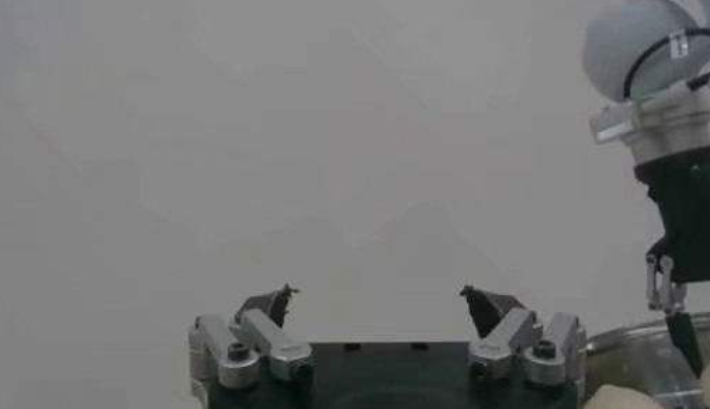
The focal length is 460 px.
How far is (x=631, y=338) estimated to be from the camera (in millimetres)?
483

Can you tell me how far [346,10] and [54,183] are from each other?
0.487 metres

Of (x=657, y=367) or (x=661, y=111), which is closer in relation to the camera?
(x=661, y=111)

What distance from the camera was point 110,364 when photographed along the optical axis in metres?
0.627

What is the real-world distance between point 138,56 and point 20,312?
38.4cm

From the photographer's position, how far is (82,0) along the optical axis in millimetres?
649

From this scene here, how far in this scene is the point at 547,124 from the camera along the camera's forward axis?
721 millimetres

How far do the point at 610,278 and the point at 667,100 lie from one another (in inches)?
16.54

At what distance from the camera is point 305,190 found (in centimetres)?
66.6

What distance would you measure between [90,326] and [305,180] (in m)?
0.353

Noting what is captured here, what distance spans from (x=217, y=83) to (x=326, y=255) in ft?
0.965

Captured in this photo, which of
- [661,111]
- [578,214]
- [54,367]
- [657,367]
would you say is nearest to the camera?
[661,111]

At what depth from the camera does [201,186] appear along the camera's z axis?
65.2cm

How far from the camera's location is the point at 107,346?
2.061 ft

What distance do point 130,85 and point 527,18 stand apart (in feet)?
2.035

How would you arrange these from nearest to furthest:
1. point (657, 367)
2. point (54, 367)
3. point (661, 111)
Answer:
1. point (661, 111)
2. point (657, 367)
3. point (54, 367)

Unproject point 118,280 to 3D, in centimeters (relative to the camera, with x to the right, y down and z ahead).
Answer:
(-32.4, 10.4, 63.4)

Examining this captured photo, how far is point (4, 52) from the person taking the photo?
24.84 inches

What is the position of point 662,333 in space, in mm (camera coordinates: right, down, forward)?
(313, 131, 470)

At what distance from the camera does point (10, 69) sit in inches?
24.83

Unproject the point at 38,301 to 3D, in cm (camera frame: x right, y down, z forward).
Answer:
(-42.7, 13.0, 62.1)

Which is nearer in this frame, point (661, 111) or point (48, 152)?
point (661, 111)
